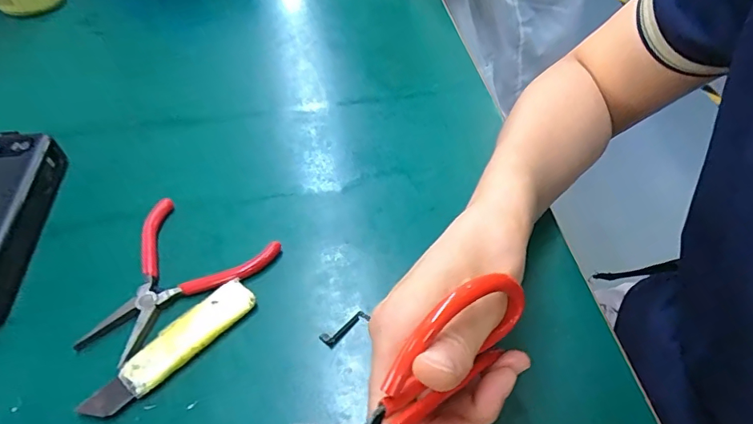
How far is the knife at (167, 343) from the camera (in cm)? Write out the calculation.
Edge pixels: (85, 416), (245, 285)
Physical span across the line of sight: about 12.1 cm
Span in the image = sqrt((245 - 85)^2 + (416 - 285)^2) = 207 px
Focal length: about 470 px
Depth = focal length * physical span / span in the image = 470 * 12.1 / 207 = 27.5 cm
